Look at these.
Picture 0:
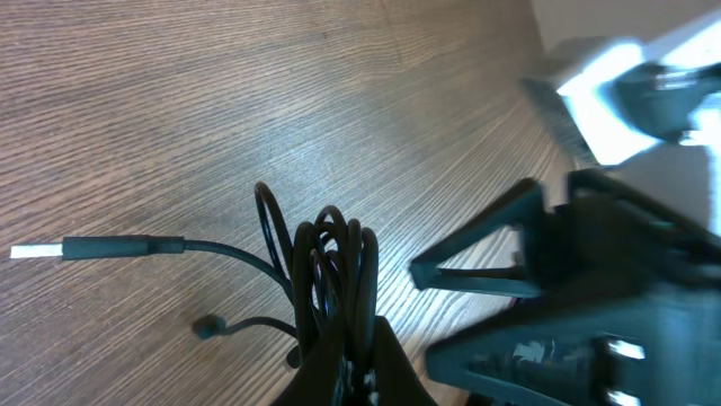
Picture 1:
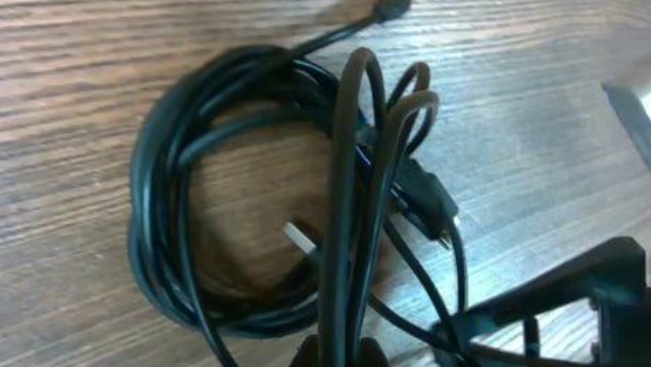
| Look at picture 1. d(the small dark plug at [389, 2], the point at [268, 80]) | 2 inches |
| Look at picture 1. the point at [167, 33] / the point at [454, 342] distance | 6 inches |
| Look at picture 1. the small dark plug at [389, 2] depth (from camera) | 7 inches |
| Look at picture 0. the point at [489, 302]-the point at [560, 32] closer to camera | The point at [489, 302] |
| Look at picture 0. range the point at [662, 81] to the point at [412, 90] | 11 inches |
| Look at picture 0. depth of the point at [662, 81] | 4 inches |
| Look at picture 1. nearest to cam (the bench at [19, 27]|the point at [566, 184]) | The bench at [19, 27] |
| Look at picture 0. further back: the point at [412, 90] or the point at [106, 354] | The point at [412, 90] |
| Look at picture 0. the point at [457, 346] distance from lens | 5 inches |
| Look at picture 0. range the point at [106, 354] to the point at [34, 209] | 3 inches |
